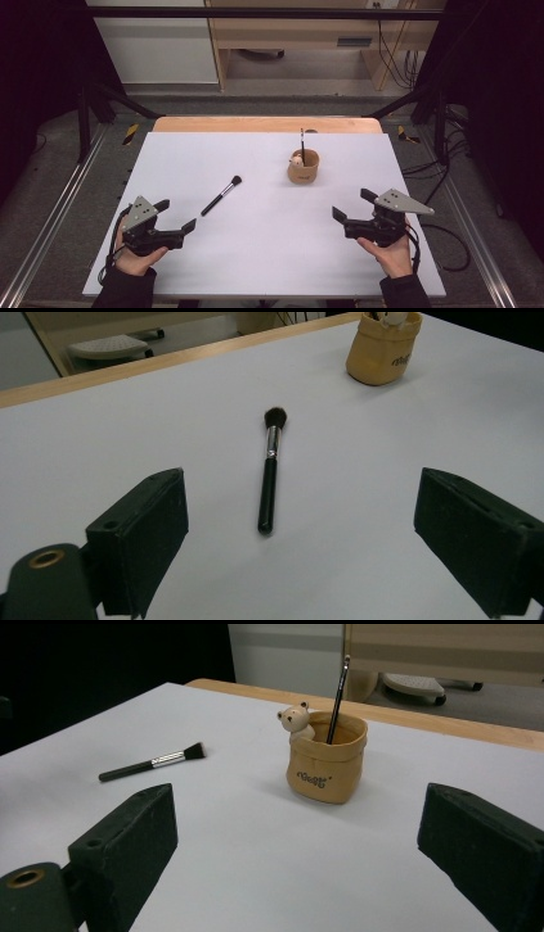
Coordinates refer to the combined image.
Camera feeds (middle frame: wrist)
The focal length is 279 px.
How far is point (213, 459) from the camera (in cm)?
26.9
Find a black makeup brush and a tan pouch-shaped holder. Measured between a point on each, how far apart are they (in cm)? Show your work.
Black makeup brush: pixel (269, 472), depth ~ 24.3 cm
Tan pouch-shaped holder: pixel (383, 345), depth ~ 33.4 cm
Offset in the image plane ~ 20.3 cm
Depth offset = 33.4 - 24.3 = 9.1 cm
Total distance = sqrt(offset in the image plane**2 + depth offset**2) = sqrt(20.3**2 + 9.1**2) = 22.2 cm
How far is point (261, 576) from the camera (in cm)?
18.8
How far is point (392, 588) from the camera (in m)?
0.183
